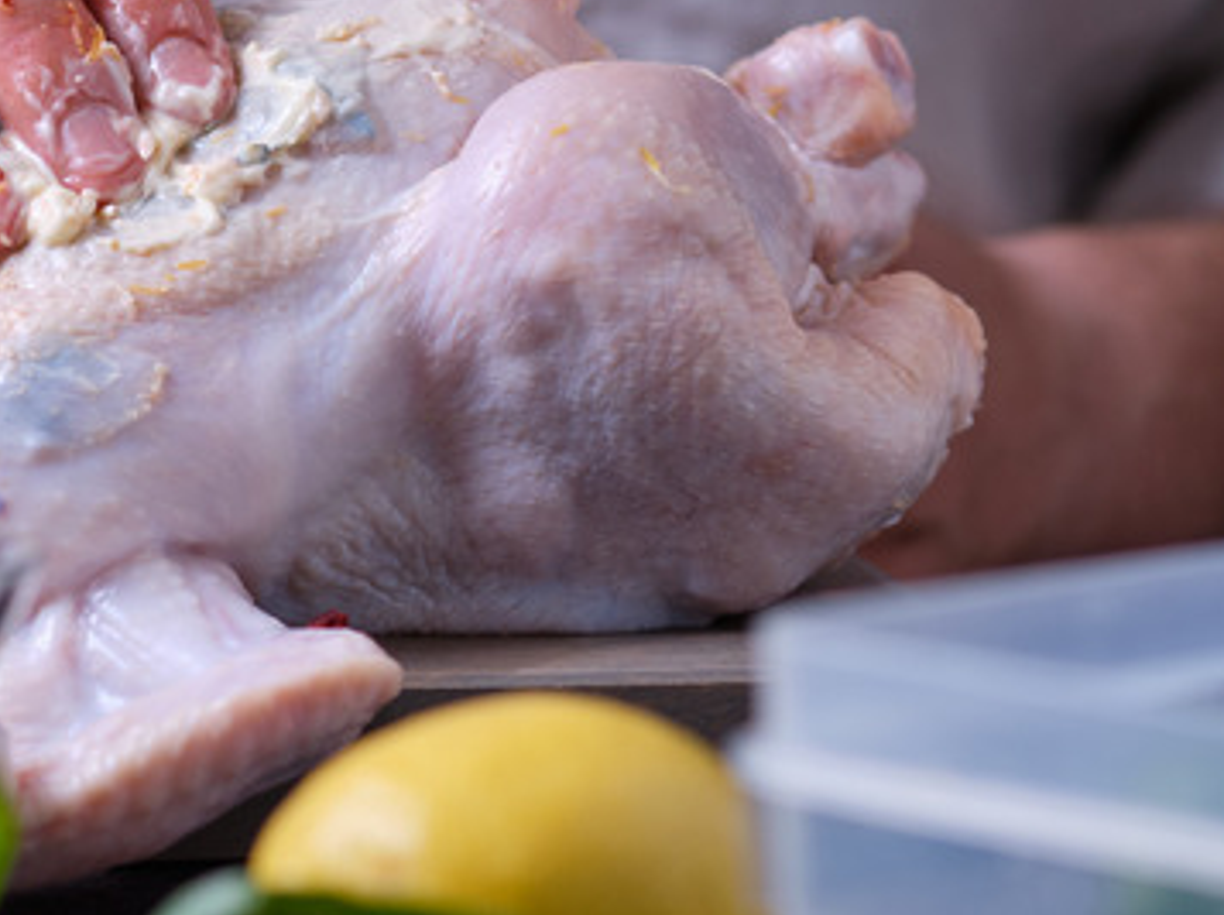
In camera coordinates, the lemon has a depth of 20.3 inches.
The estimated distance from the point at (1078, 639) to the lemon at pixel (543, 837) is 3.0 inches.
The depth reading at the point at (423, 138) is 29.9 inches.
